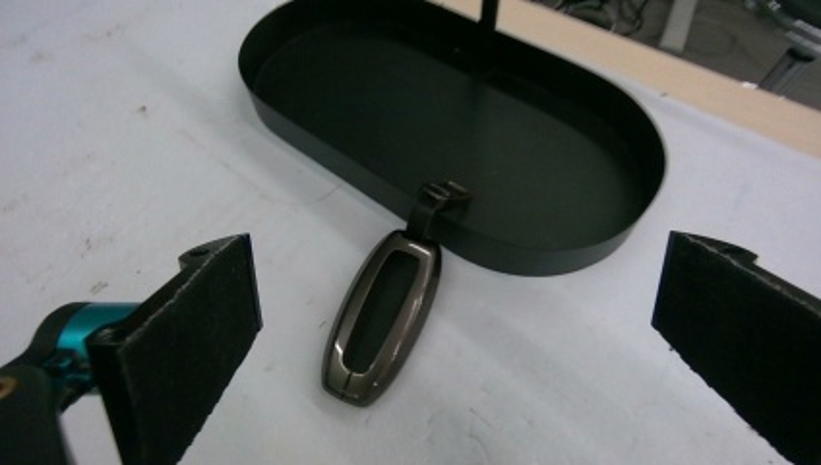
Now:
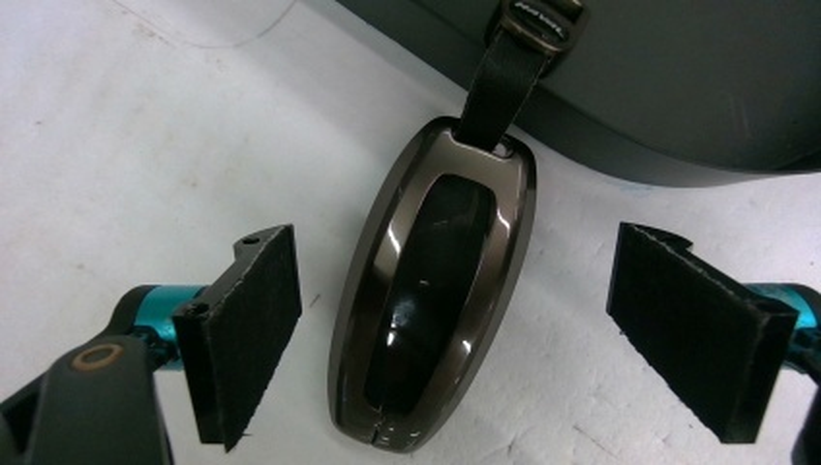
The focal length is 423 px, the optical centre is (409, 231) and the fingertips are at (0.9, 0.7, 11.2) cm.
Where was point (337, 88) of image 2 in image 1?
[351, 223]
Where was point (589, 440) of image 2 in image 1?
[479, 419]
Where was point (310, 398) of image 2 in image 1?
[308, 382]
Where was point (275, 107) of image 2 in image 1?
[319, 230]
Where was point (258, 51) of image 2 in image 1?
[316, 207]
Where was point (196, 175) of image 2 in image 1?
[272, 258]
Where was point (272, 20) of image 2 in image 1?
[325, 194]
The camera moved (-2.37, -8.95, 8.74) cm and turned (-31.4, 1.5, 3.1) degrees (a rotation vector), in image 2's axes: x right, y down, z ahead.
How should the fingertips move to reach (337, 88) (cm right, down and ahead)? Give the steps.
Match in image 1: (351, 223)
Lens distortion: small
Without the rotation = (351, 223) rotated by (31.4, -1.5, -3.1) degrees = (320, -34)
Disparity in y = -34 - 88 = -122 px
Pixels from centre = -34 - 231 = -265 px
Depth = (focal length · move down - pixels from centre · move ahead) / disparity = (423 · (-8.95) - (-265) · 8.74) / (-122) = (-3785.85 - (-2316.1)) / (-122) = -1469.75 / (-122) = 12.0 cm
Right of the camera = (x - centre x) · depth / focal length = (337 - 409) · 12.0 / 423 = -2.0 cm
Down from the camera = (y - centre y) · depth / focal length = (88 - 231) · 12.0 / 423 = -4.1 cm
Offset = (right, down, depth) - fingertips = (-2.0, -4.1, 12.0) - (0.9, 0.7, 11.2) = (-2.9, -4.8, 0.8) cm
Would the fingertips close on that exact spot? no
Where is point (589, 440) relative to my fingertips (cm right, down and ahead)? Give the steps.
Match in image 1: (479, 419)
Lens distortion: small
Without the rotation = (479, 419) rotated by (31.4, -1.5, -3.1) degrees = (466, 172)
Disparity in y = 172 - 440 = -268 px
Pixels from centre = 172 - 231 = -59 px
Depth = (focal length · move down - pixels from centre · move ahead) / disparity = (423 · (-8.95) - (-59) · 8.74) / (-268) = (-3785.85 - (-515.66)) / (-268) = -3270.19 / (-268) = 12.2 cm
Right of the camera = (x - centre x) · depth / focal length = (589 - 409) · 12.2 / 423 = 5.2 cm
Down from the camera = (y - centre y) · depth / focal length = (440 - 231) · 12.2 / 423 = 6.0 cm
Offset = (right, down, depth) - fingertips = (5.2, 6.0, 12.2) - (0.9, 0.7, 11.2) = (4.3, 5.3, 1.0) cm
Would the fingertips close on that exact spot? no
